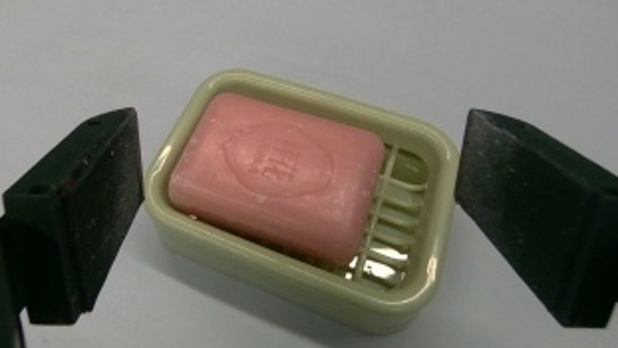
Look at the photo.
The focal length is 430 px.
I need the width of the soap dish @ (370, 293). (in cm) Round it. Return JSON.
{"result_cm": 12}
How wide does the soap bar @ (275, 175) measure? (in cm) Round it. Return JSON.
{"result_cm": 5}
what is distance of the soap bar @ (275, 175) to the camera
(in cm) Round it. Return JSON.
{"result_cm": 16}
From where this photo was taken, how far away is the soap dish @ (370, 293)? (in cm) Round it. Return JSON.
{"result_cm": 15}
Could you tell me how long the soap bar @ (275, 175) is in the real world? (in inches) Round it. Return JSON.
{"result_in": 3}
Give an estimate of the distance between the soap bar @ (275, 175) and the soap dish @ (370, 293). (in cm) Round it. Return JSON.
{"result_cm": 5}
